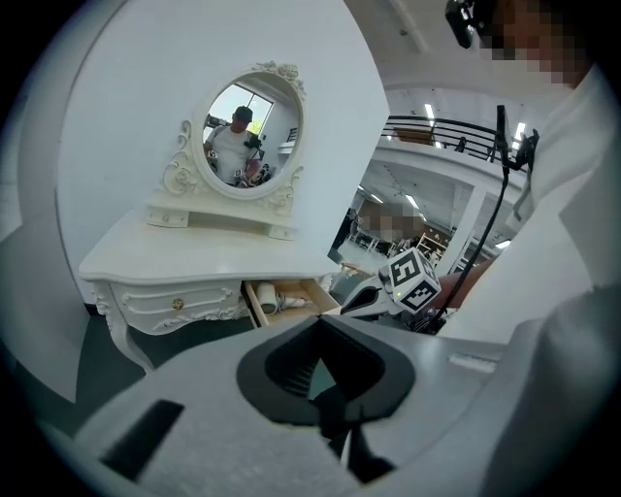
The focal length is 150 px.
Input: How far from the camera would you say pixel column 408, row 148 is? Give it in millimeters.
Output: 2276 millimeters or so.
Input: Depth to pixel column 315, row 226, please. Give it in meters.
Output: Estimated at 1.111 meters.
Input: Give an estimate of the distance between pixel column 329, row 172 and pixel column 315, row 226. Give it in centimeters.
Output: Around 40.7 centimeters.
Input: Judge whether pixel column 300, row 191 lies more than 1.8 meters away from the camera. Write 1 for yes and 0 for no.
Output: 0
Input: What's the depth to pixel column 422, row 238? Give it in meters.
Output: About 4.491 meters from the camera.
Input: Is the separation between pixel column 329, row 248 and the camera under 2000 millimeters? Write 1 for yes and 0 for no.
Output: 1
